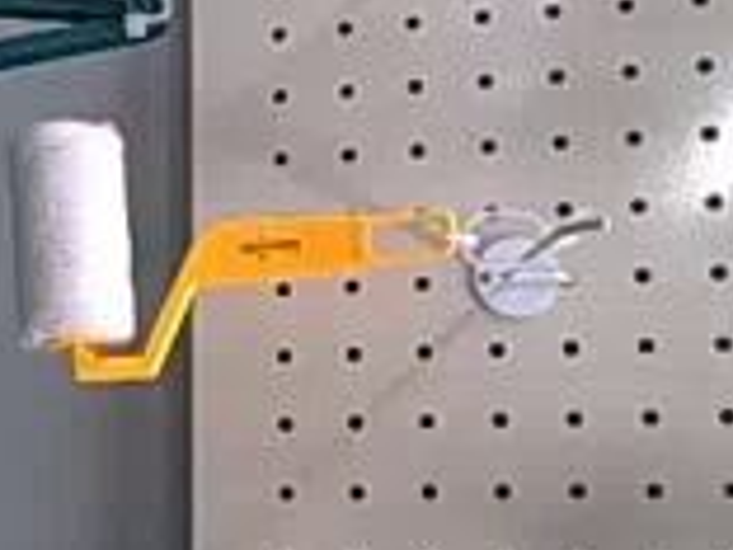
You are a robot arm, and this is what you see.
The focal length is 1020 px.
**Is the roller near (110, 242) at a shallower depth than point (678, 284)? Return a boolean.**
True

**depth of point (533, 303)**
17.4 in

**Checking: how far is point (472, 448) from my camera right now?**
16.9 in

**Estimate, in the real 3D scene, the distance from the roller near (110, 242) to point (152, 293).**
4.7 in

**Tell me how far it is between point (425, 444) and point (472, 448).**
0.7 in

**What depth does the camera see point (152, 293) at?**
18.7 in

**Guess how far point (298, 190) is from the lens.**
17.8 in

